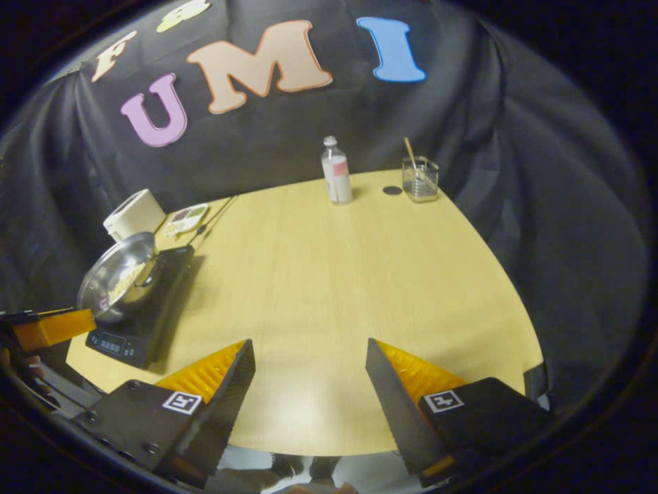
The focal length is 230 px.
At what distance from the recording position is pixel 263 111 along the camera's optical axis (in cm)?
52.9

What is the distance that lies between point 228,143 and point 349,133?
1.247 feet

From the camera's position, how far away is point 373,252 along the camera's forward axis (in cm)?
44.8

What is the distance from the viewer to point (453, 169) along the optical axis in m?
0.681

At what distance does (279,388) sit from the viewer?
0.259 meters

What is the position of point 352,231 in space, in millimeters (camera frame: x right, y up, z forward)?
(55, 41, 507)

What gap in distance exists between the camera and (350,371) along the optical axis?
0.271 meters

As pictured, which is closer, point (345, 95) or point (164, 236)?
point (345, 95)

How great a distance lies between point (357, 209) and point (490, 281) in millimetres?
368

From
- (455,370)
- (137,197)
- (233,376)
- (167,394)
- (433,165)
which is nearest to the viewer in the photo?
(167,394)

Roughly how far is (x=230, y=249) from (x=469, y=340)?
1.800ft

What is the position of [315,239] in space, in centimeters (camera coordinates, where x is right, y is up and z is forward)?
(-3.0, 1.9, 50.4)

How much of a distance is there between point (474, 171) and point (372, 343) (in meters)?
0.849

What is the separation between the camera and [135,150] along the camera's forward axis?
0.520 metres

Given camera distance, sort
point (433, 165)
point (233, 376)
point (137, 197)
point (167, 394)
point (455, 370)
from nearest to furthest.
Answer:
1. point (167, 394)
2. point (233, 376)
3. point (455, 370)
4. point (433, 165)
5. point (137, 197)

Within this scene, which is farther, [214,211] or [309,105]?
[214,211]

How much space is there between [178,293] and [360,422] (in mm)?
473

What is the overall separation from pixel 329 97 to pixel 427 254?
533 mm

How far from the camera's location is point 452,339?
0.278 meters

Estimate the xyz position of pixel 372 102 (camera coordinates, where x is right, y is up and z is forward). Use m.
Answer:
(0.136, 0.473, 0.522)

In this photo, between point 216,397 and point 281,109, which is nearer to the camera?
point 216,397

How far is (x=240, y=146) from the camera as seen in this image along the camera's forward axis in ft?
2.000

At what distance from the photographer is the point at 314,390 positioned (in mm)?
253
